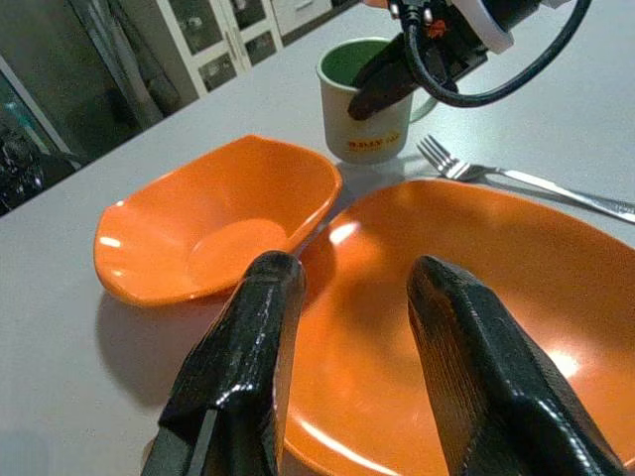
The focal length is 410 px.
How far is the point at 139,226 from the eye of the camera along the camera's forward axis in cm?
33.2

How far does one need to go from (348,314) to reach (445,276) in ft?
0.587

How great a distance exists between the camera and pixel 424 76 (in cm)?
19.9

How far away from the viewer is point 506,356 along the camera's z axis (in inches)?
2.37

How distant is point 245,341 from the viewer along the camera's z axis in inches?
2.46

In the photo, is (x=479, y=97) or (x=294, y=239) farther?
(x=294, y=239)

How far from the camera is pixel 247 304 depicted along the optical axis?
7.0 centimetres

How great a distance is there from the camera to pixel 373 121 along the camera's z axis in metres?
0.310

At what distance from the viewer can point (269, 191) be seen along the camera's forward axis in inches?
14.08

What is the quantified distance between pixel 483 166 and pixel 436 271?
290 mm

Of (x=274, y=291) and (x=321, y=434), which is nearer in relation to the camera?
(x=274, y=291)

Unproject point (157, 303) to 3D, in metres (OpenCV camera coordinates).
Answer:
(-0.096, 0.039, 0.235)

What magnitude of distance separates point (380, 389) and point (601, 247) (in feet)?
0.520

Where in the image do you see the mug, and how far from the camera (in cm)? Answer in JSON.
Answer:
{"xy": [355, 137], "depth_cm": 32.4}

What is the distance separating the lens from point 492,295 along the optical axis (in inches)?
2.88

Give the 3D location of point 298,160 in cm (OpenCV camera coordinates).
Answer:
(-1.9, -6.4, 33.4)

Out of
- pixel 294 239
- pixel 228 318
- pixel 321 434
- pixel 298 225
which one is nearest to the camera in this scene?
pixel 228 318

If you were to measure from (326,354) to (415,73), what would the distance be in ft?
0.531
